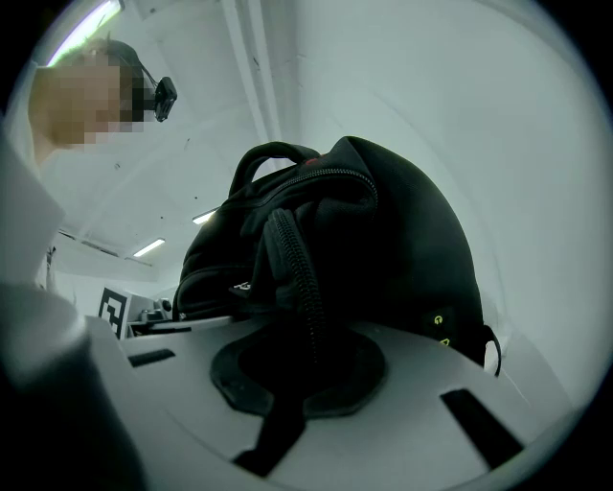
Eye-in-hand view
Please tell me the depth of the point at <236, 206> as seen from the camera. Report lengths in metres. It's roughly 0.138 metres from the lens.
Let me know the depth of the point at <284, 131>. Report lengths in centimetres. Roughly 166.9 centimetres.
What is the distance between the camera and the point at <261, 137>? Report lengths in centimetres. Looks like 146.2 centimetres.
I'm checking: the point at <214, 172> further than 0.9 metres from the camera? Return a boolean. True
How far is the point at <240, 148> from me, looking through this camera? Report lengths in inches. Its depth is about 78.1 inches.
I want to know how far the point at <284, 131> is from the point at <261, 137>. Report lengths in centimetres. My estimate is 40.1 centimetres.
